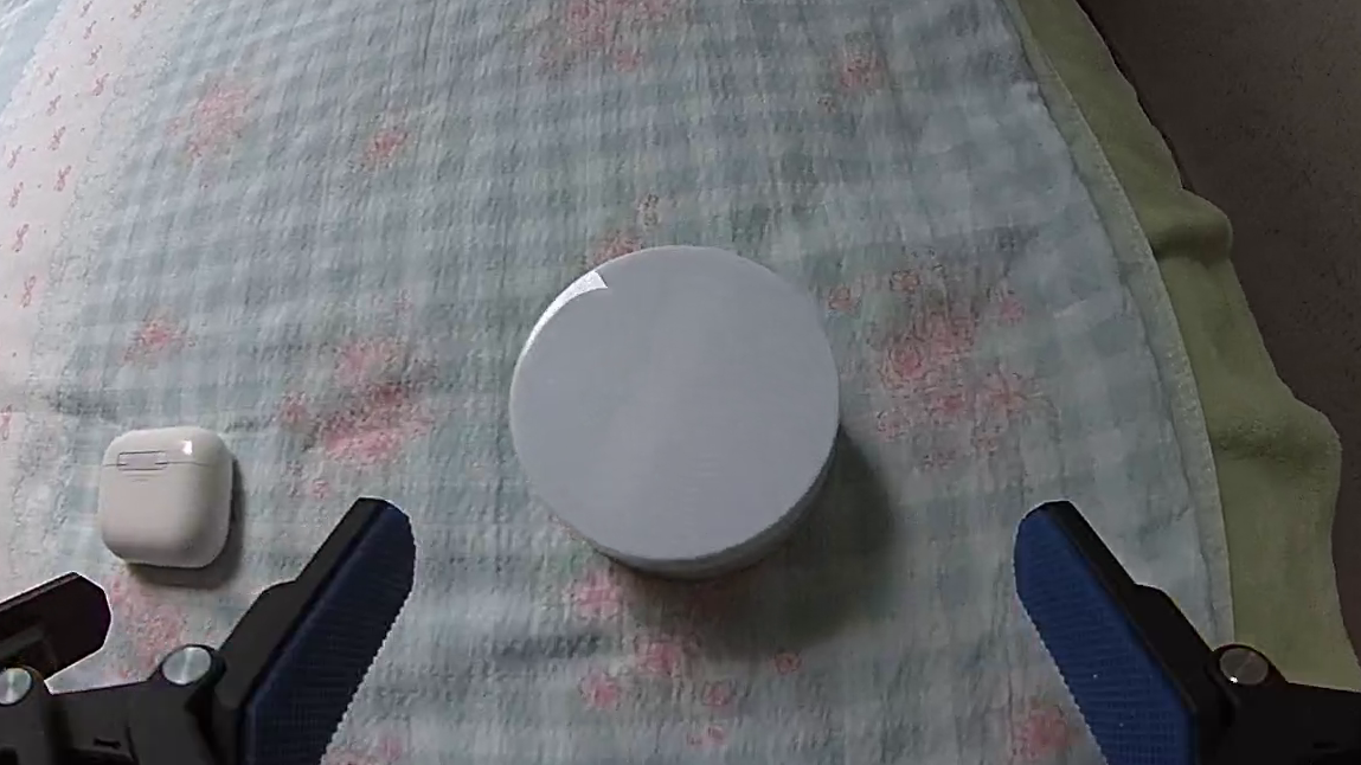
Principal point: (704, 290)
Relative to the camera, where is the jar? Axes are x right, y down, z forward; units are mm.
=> (-7, 21, 142)
